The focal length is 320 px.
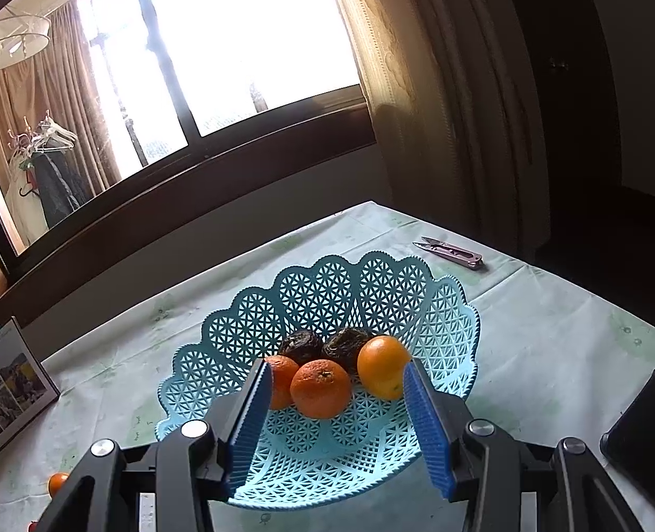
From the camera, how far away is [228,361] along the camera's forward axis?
9.46 inches

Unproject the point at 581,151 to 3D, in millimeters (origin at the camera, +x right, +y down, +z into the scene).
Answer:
(1294, -622, 1218)

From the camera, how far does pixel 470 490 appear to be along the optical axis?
0.187ft

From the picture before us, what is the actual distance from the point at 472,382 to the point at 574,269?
133.6cm

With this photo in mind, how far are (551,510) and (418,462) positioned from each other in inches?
4.32

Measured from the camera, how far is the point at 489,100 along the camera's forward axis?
667 millimetres

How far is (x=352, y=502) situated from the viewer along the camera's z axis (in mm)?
137

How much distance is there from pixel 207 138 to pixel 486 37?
767 mm

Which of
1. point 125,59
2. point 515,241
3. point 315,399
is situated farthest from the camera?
point 515,241

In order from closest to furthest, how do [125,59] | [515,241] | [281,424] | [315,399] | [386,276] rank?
[315,399]
[281,424]
[386,276]
[125,59]
[515,241]

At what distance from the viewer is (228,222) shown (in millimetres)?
772

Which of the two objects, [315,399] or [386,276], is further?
[386,276]

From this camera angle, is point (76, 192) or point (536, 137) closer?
point (76, 192)

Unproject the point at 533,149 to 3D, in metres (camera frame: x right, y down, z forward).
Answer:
(0.769, -0.455, 0.989)

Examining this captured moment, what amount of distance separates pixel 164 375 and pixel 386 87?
0.75m

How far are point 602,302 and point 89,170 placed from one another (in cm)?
98.3

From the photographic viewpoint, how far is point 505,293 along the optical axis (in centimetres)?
24.1

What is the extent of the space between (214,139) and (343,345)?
0.71 m

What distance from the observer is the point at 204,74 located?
2.256 ft

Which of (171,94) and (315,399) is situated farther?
(171,94)

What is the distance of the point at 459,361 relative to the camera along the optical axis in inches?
6.30

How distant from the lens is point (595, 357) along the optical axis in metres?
0.15

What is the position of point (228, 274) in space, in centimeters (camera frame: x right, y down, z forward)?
(-13.4, 1.0, 42.9)
